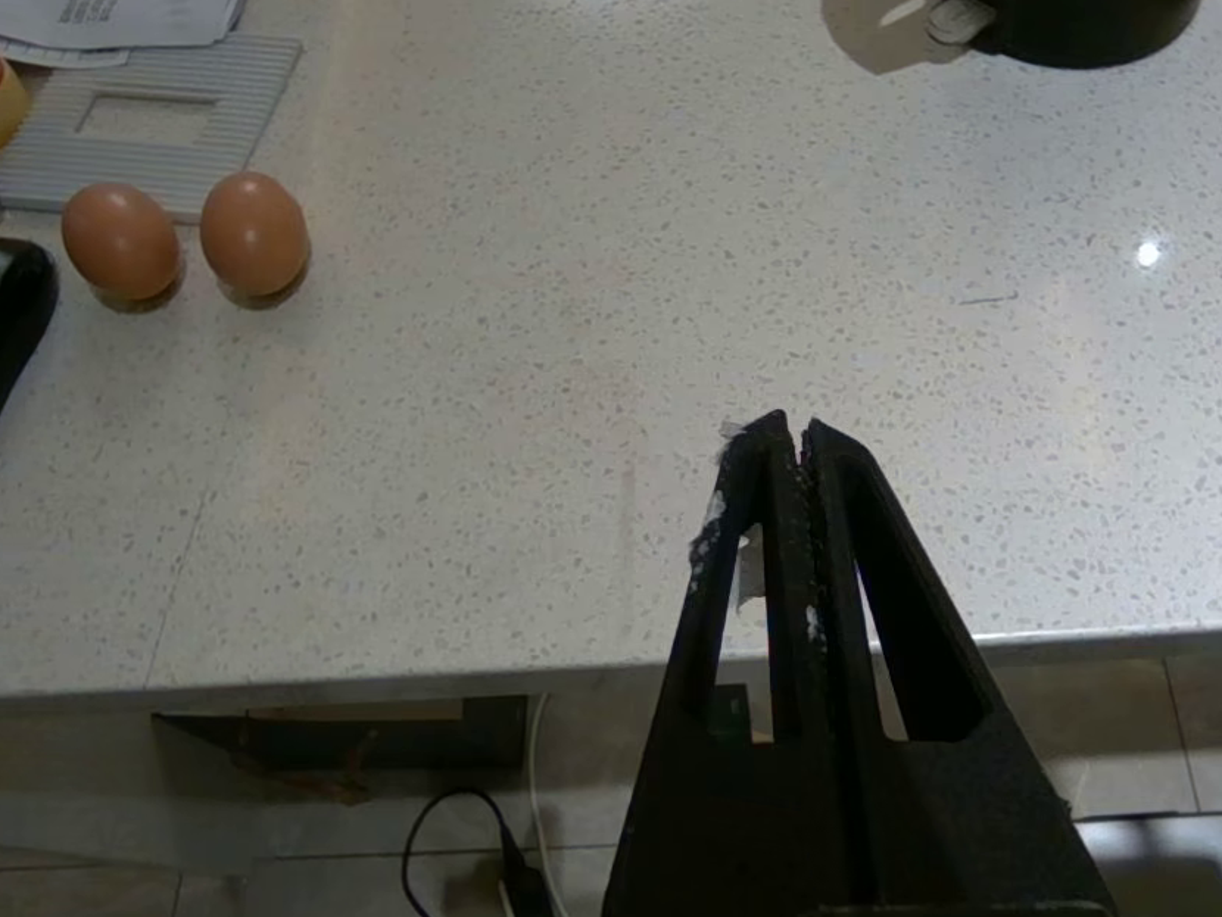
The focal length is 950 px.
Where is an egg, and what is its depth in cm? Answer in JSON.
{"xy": [252, 211], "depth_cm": 42.4}
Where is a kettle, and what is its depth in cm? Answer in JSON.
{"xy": [1082, 9], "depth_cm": 45.1}
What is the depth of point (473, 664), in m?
0.363
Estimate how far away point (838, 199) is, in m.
0.446
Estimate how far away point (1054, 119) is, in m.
0.459
